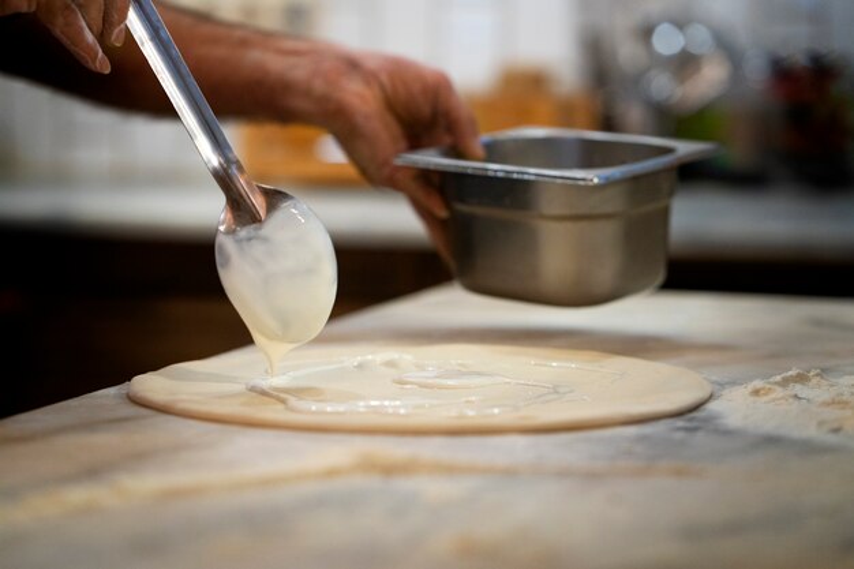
Of the stainless steel container located at (561, 213) and pixel (572, 437), the shallower in depth is pixel (572, 437).
Looking at pixel (697, 399) and pixel (572, 249), what sits nearer the lens is pixel (697, 399).
The straight-line distance between the pizza dough located at (424, 389) and the stainless steel container located at (561, 213) is twenty-one centimetres.
In this image, the depth of the pizza dough located at (424, 389) is roughly one hundred one centimetres.
Looking through the camera, pixel (82, 14) is about one hundred four centimetres away.
